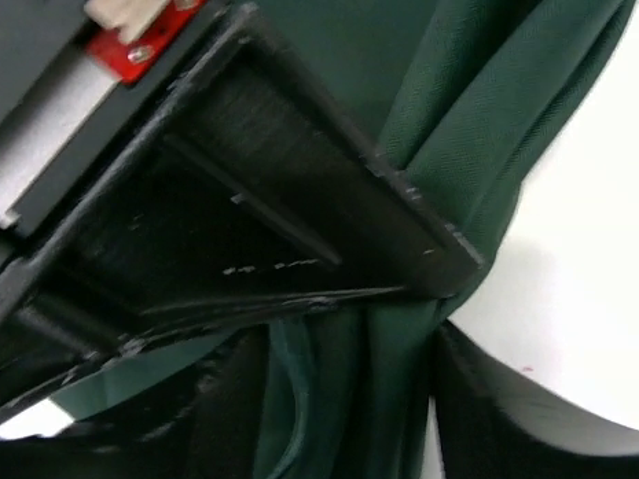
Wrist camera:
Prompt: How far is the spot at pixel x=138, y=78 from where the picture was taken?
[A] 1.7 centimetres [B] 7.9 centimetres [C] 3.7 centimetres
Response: B

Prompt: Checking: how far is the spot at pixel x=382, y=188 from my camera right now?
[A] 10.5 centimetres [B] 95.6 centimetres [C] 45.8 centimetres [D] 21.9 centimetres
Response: A

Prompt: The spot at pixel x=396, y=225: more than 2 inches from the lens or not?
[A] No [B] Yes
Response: B

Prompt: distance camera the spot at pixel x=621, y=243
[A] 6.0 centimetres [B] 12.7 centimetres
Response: B

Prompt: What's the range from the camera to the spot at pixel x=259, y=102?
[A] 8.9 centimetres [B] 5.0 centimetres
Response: A

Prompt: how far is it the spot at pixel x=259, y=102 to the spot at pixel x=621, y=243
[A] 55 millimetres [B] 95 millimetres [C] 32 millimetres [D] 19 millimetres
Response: B

